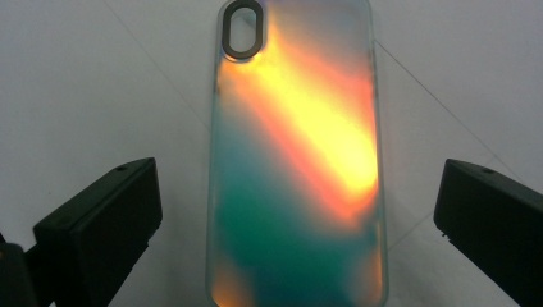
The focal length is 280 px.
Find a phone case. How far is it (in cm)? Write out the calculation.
Location: (297, 159)
Endpoints: (210, 153), (378, 153)
Size in the image = 378 - 210 = 168 px
Physical size ≈ 7.8 cm
Depth = focal length × physical size / size in the image = 280 × 7.8 / 168 = 13.0 cm
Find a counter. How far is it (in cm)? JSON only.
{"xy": [96, 82], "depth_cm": 14.4}
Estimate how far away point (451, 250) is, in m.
0.120
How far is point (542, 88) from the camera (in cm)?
12.9
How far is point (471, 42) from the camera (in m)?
0.135
